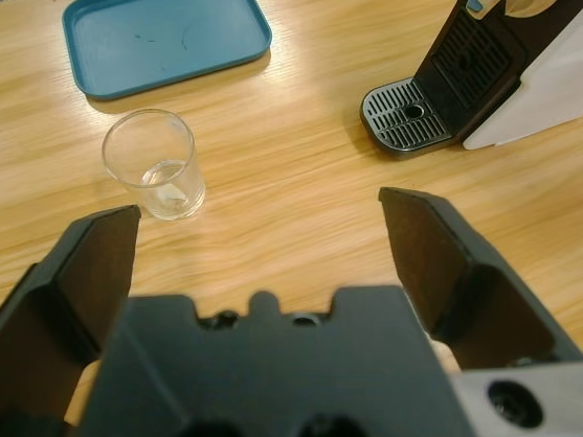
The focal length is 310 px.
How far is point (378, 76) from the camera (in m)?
0.375
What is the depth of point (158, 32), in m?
0.390
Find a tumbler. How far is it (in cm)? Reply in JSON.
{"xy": [154, 163], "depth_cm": 31.6}
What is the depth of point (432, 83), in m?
0.320
